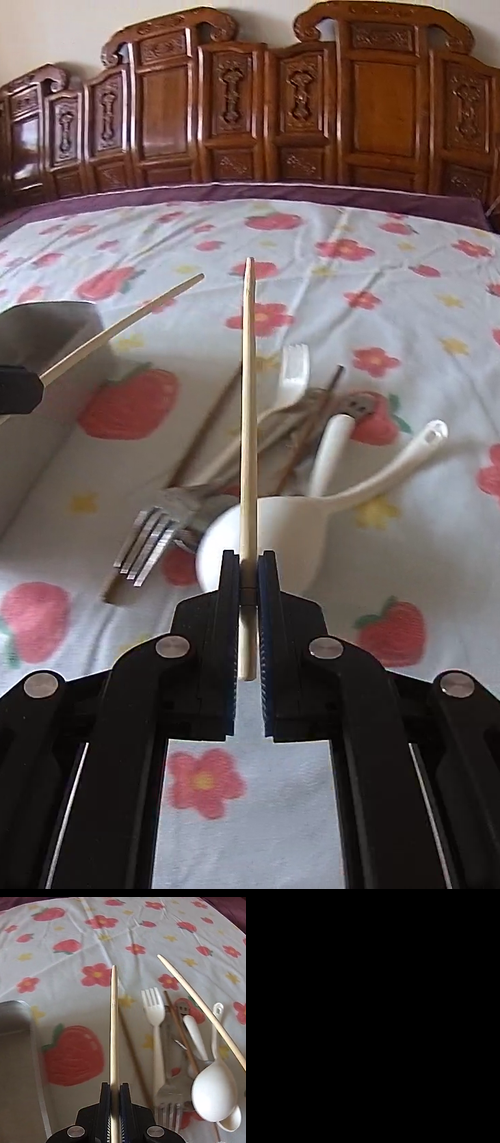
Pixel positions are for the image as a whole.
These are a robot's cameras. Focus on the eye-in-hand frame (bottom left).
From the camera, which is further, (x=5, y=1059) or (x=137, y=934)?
(x=137, y=934)

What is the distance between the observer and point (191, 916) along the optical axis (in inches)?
19.74

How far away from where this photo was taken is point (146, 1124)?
8.4cm

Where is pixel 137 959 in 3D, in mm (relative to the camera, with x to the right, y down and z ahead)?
(24, -104, 356)

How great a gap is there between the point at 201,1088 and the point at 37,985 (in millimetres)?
260

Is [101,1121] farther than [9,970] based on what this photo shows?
No

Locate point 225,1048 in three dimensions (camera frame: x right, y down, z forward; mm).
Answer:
(136, 36, 262)

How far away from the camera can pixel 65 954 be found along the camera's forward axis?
352 mm

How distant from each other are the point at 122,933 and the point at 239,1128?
1.257 feet

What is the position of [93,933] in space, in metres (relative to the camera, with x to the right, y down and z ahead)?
(-0.056, -0.171, 0.398)

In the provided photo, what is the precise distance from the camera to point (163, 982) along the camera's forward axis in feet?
1.070

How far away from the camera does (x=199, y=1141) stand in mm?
189

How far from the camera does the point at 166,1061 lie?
244 mm

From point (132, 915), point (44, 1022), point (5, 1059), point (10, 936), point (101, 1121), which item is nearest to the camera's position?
point (101, 1121)

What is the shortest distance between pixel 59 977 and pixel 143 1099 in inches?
8.48

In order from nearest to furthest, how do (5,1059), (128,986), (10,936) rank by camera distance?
(5,1059)
(128,986)
(10,936)

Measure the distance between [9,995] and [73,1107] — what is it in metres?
0.192

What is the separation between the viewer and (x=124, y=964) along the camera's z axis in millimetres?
343

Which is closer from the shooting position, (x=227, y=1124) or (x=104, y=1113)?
(x=104, y=1113)

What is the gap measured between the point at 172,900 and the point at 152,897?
6.1 centimetres

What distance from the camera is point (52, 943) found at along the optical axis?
0.372 m

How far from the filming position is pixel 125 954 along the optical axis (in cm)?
36.1

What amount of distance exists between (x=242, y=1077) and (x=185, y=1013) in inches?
4.57
